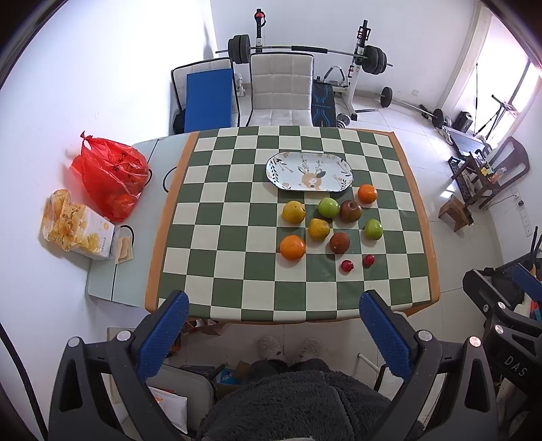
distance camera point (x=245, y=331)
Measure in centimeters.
108.5
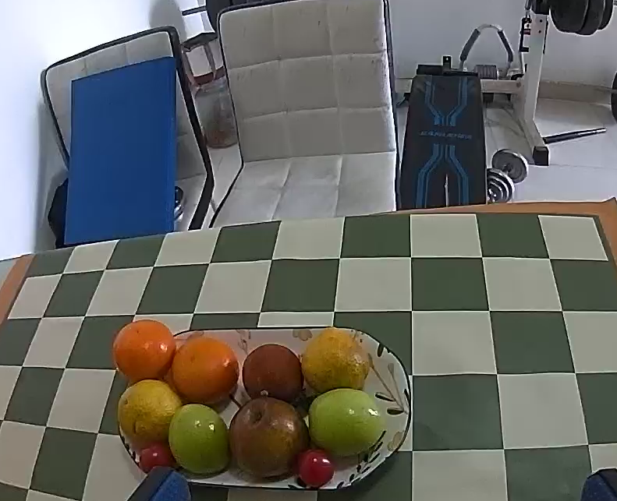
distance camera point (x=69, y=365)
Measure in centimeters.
50.7
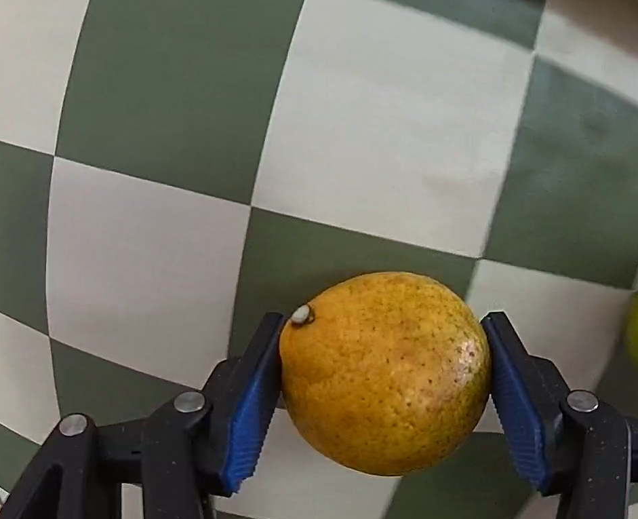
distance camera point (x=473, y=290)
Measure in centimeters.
14.4
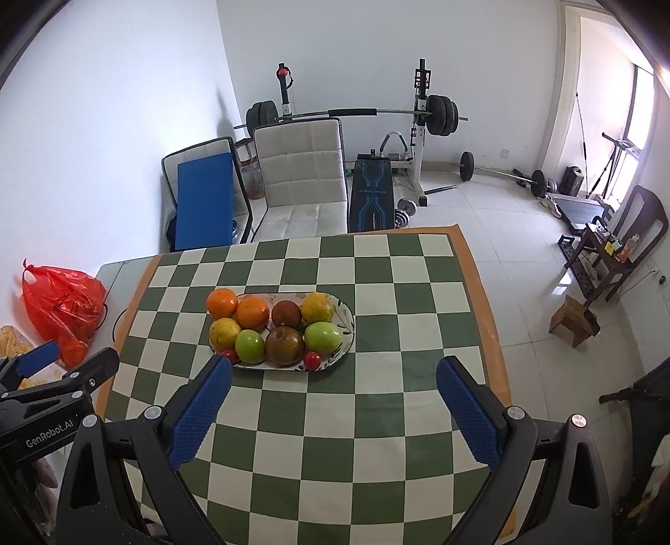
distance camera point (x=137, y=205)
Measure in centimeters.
85.8
